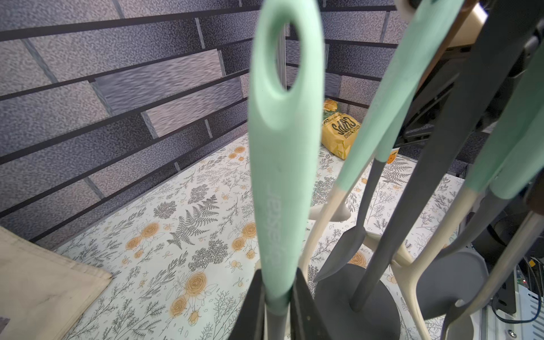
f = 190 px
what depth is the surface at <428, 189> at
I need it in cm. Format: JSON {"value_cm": 14.3}
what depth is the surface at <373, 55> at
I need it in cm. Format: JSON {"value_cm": 61.3}
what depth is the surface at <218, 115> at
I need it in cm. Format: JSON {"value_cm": 71.4}
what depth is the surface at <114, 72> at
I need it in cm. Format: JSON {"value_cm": 45.2}
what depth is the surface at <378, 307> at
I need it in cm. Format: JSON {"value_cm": 32.9}
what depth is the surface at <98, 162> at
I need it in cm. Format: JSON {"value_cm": 48.9}
